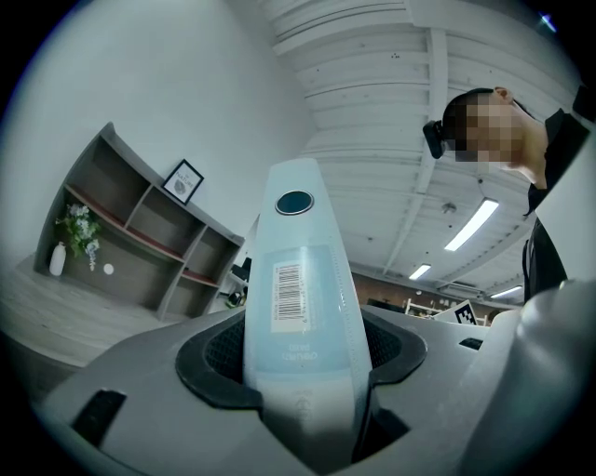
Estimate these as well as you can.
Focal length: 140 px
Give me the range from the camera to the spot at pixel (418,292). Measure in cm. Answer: 356.2cm
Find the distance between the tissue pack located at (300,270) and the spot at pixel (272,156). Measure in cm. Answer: 118.9cm
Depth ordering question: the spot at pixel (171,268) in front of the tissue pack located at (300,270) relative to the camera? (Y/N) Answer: N
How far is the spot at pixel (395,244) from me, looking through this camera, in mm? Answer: 2981mm
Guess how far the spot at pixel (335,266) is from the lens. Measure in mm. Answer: 96mm
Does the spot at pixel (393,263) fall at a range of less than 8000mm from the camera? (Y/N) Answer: Y
